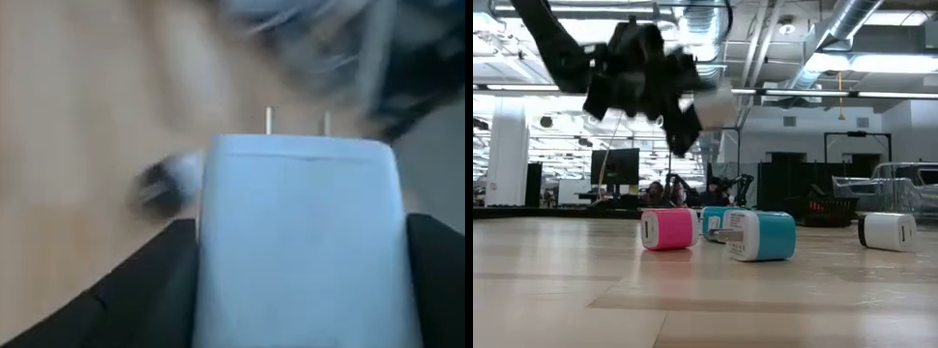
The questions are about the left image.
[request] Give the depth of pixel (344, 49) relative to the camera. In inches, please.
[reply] 22.0
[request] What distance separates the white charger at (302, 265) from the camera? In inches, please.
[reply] 3.8
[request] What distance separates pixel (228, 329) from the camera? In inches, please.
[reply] 3.6
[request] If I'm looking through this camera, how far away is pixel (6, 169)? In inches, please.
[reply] 11.0
